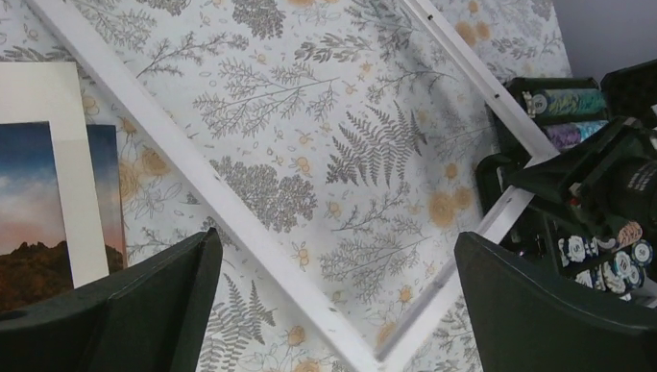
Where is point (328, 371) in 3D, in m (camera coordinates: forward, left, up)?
(0.420, 0.000, -0.189)

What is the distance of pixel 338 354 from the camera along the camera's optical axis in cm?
38.7

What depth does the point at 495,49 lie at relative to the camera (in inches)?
24.24

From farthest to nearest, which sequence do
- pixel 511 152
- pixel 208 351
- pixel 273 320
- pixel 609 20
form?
1. pixel 609 20
2. pixel 511 152
3. pixel 273 320
4. pixel 208 351

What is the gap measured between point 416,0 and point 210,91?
0.284 metres

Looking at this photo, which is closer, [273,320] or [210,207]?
[210,207]

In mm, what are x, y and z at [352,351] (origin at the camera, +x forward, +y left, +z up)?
(390, -23, -156)

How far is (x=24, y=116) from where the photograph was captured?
335 millimetres

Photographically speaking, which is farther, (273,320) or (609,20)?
(609,20)

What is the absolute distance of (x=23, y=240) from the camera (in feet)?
1.059

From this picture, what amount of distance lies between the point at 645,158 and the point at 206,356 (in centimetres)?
43.1

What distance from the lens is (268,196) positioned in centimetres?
41.9

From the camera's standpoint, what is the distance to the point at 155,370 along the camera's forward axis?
9.9cm

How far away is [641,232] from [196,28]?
0.668m

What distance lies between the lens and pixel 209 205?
0.364 metres

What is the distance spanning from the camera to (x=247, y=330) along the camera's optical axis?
0.390 metres

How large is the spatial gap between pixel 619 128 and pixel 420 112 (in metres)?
0.222

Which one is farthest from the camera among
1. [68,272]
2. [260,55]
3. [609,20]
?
[609,20]

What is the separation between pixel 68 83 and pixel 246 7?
189mm

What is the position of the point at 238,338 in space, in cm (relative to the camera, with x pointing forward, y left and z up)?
(38.5, 8.3, -14.1)

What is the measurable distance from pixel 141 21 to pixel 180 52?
0.138 ft

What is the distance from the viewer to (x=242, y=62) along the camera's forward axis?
0.429 meters
